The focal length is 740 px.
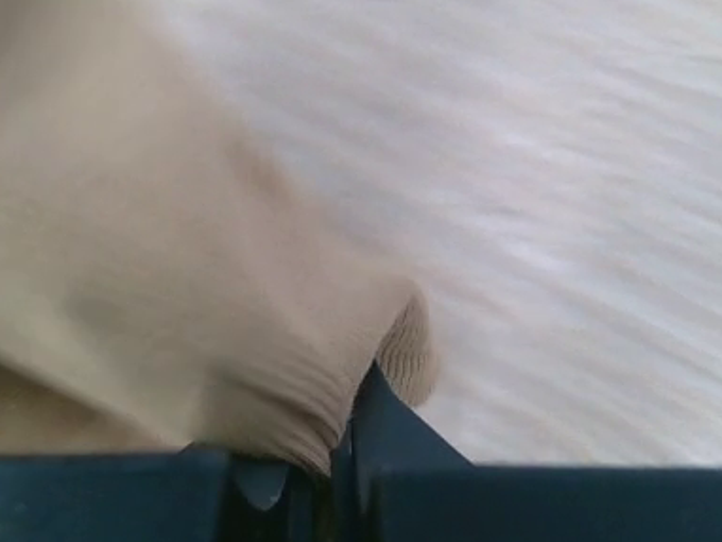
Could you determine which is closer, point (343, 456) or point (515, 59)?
point (343, 456)

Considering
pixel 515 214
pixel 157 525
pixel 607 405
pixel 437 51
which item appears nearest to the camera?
pixel 157 525

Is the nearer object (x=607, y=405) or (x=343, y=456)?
(x=343, y=456)

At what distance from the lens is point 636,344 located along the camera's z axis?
0.280 meters

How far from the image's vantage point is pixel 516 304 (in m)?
0.291

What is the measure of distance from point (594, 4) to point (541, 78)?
1.67 inches

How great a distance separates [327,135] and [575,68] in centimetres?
10.9

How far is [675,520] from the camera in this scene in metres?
0.034

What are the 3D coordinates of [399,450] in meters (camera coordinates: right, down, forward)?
(0.005, 0.021, 0.088)

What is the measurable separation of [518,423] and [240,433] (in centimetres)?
20.2

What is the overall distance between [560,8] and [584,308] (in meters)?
0.135

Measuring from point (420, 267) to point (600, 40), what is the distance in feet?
0.414

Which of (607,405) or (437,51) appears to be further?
(437,51)

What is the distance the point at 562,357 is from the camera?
283 mm

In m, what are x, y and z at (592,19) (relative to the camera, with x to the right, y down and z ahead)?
(0.100, -0.109, 0.321)

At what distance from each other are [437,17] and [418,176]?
0.254 ft

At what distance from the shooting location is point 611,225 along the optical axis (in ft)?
0.966

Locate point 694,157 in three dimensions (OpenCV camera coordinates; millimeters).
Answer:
(133, -45, 298)

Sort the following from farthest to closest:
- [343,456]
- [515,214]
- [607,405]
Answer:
[515,214], [607,405], [343,456]

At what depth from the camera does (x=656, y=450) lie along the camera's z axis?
0.883 feet

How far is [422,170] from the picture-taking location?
31.2 centimetres

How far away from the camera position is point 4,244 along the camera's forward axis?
0.466ft

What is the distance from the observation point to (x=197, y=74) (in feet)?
1.119
